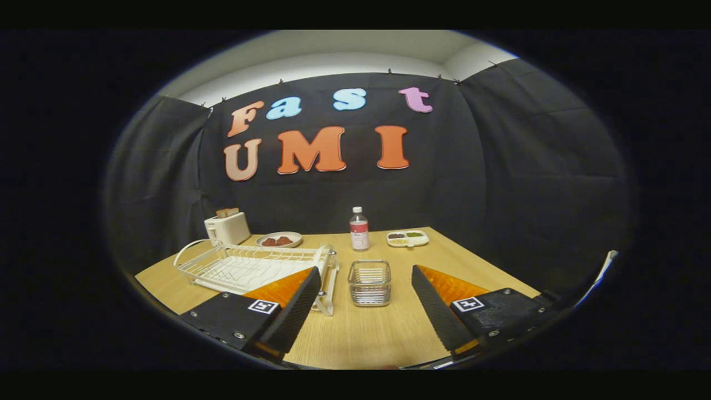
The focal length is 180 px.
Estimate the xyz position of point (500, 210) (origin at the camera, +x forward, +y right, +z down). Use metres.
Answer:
(0.737, 0.725, 0.021)

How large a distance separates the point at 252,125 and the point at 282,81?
0.398 m

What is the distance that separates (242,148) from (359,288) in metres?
1.016

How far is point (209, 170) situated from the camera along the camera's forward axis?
81.5 cm

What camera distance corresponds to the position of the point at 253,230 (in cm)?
88.0

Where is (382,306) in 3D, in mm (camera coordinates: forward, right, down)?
(309, 45, 227)

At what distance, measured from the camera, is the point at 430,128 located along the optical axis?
0.811 m

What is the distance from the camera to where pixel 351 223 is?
1.938 ft

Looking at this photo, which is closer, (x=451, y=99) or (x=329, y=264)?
(x=329, y=264)

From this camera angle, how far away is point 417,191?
0.849m

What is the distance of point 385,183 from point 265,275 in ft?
2.182

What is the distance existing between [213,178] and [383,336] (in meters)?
1.200

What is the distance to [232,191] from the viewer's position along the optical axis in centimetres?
85.6

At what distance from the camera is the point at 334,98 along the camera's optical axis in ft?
2.616

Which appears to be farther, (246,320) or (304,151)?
(304,151)

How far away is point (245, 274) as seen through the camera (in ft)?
1.320

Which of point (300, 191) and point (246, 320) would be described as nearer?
point (246, 320)

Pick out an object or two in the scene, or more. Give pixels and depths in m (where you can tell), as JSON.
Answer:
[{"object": "round plate", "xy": [279, 239], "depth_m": 0.694}, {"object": "white divided tray", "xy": [407, 238], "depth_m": 0.660}, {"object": "white toaster", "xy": [227, 226], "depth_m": 0.582}, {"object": "white wire dish rack", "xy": [250, 265]}, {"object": "wooden table", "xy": [361, 333], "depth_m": 0.237}, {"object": "small bottle", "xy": [359, 229], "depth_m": 0.582}]
